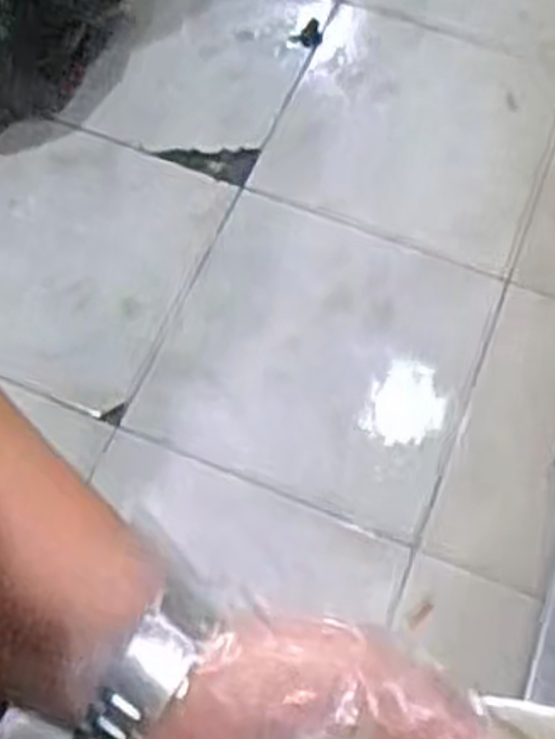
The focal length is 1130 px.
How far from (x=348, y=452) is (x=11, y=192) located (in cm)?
70.9

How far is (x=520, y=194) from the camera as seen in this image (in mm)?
1721

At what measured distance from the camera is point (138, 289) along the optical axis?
1.741 metres

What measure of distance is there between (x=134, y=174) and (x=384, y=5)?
58.2 centimetres

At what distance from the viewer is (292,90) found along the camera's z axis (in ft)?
6.205

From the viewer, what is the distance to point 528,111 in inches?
71.34

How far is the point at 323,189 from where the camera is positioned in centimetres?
175.8

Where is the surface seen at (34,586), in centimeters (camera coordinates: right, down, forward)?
(-7.9, 6.9, 38.0)

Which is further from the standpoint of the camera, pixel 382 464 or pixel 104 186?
pixel 104 186

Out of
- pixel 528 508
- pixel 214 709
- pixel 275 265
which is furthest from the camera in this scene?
pixel 275 265

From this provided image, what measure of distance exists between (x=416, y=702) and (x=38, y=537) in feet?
0.431

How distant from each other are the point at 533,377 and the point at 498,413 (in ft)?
0.251

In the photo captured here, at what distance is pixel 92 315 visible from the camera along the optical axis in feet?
5.729

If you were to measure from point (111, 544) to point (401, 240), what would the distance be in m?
1.381

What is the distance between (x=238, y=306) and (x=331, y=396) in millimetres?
201

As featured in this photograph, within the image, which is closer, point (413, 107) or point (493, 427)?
point (493, 427)

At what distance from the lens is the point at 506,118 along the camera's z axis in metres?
1.821

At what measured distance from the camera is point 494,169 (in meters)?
1.766

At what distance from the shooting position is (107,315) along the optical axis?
1.740 meters

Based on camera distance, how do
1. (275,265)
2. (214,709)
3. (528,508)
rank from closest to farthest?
(214,709)
(528,508)
(275,265)

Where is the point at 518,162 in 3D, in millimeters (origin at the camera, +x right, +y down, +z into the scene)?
(384, -330, 1768)

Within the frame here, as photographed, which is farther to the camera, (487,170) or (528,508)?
(487,170)

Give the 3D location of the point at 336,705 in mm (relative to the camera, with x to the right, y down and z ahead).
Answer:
(17, 97, 349)
